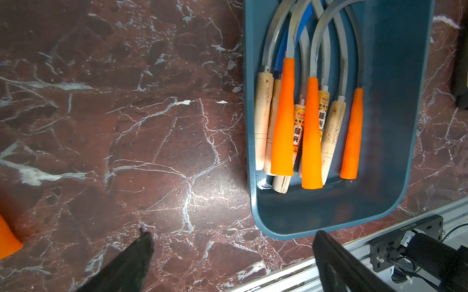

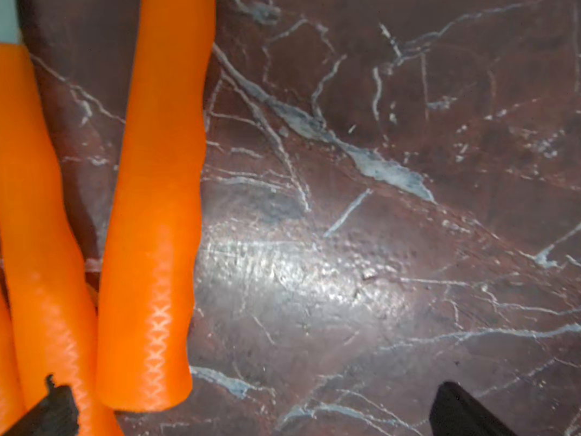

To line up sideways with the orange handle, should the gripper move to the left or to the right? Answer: Left
